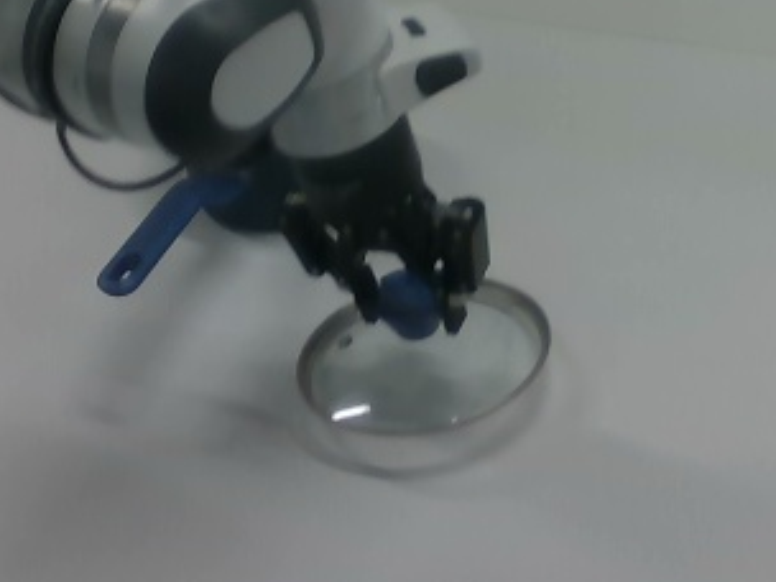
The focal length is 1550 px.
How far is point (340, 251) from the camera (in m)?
0.973
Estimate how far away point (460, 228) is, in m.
0.922
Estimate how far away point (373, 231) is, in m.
0.943
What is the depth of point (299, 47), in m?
0.801
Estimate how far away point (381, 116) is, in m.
0.880
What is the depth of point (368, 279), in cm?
101.5
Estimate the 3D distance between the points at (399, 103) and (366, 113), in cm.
2.2
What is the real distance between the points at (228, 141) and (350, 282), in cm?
23.8
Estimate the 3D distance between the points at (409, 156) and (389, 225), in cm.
5.0
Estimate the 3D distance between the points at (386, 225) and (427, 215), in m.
0.027
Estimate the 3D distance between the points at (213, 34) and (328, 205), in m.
0.188
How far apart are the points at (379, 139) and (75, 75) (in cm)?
19.1
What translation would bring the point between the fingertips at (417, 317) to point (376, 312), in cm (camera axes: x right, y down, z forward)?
-2.7, -0.2, 0.9
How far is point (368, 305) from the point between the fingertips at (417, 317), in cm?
3.3
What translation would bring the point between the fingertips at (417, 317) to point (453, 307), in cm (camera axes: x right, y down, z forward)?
2.3, -1.1, -3.3
